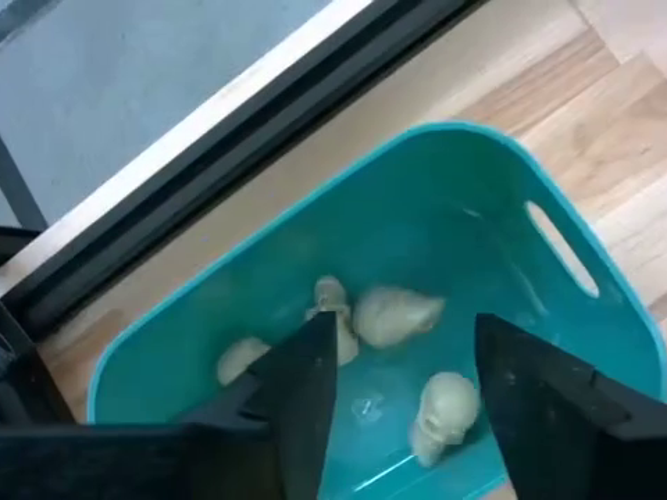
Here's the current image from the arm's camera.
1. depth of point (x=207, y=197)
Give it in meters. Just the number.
0.196
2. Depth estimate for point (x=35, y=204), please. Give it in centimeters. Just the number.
127.5
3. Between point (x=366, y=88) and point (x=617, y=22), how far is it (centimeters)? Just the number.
9.9
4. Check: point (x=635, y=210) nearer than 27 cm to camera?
Yes.
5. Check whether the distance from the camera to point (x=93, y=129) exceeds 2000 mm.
No.
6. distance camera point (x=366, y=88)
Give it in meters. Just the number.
0.186
